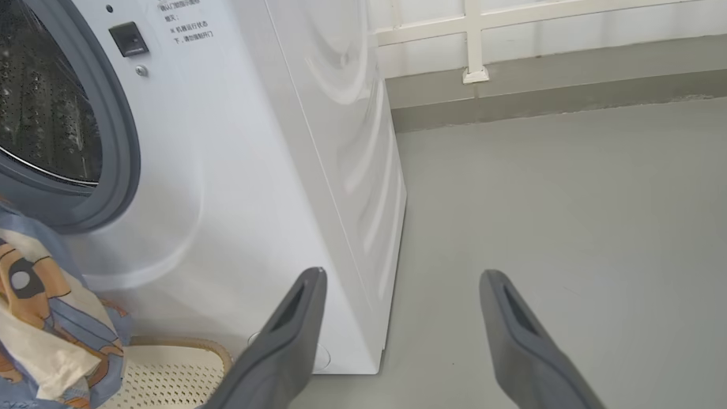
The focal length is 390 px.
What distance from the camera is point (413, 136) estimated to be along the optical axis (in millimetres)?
1060

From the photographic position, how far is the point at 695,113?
83.1 centimetres

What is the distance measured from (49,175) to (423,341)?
522 millimetres

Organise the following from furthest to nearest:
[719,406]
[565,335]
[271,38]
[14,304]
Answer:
[565,335], [719,406], [14,304], [271,38]

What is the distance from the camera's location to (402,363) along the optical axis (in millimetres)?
524

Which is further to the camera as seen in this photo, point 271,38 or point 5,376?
point 5,376

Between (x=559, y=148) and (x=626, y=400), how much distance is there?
578 mm

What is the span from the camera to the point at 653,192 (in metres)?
0.663

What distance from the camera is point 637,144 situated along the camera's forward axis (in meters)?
0.790

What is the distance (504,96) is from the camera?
38.54 inches

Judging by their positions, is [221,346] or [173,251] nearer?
[173,251]

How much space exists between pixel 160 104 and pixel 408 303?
435mm

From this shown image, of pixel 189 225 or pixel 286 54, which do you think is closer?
pixel 286 54

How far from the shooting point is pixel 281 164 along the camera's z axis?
12.57 inches

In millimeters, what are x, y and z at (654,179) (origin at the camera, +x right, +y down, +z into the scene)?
(544, -46, 690)

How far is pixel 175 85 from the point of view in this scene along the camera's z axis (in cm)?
30.7

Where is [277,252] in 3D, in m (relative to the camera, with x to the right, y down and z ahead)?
(-0.081, 0.046, 0.381)

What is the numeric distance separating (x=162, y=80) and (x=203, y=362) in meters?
0.345

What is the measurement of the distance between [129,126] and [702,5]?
1.337m

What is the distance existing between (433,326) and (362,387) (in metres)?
0.131

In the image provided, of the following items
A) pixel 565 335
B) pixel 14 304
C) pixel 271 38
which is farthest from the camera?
pixel 565 335

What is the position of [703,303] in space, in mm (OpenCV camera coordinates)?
(450, 131, 476)

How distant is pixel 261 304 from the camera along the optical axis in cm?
43.6
